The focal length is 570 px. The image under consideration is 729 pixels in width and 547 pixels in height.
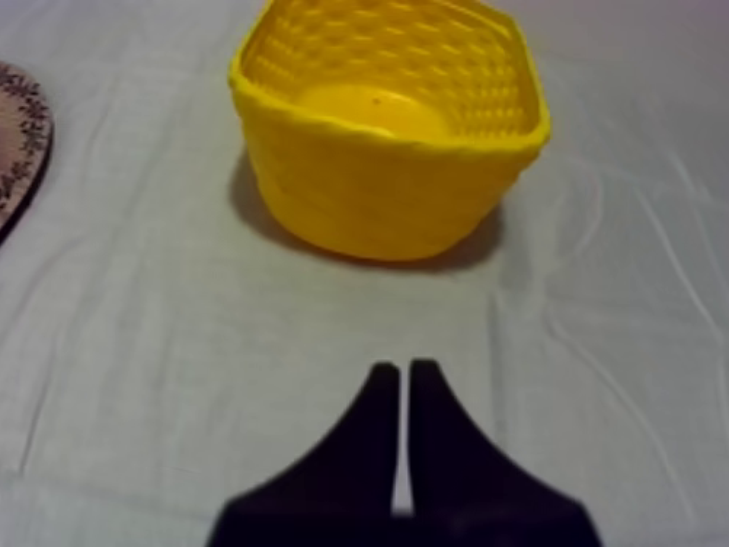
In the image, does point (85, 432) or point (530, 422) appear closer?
point (85, 432)

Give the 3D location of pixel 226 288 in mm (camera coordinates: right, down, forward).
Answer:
(-78, 8, 312)

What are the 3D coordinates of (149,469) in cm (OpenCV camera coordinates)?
(-10.1, 8.9, 23.8)

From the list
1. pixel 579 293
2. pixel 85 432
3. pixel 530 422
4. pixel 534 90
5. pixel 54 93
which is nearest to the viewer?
pixel 85 432

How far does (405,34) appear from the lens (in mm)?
426

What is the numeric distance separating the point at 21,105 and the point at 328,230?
269 millimetres

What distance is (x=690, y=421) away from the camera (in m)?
0.31

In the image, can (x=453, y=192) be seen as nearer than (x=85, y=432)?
No

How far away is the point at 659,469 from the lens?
0.28 m

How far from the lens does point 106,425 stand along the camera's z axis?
0.25 meters

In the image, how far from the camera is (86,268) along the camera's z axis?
30.0 centimetres

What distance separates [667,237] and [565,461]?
0.793ft

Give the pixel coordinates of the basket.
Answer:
(387, 122)

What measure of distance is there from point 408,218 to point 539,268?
114 mm

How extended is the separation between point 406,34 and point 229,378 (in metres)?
0.30

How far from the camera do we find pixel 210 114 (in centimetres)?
40.7

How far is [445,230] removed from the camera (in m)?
0.33

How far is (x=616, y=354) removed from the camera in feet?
1.09
